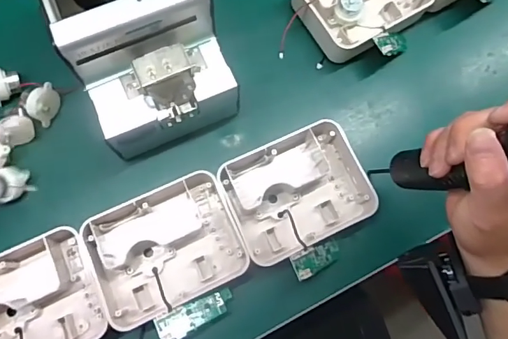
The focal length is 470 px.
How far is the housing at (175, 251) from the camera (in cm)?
42.2
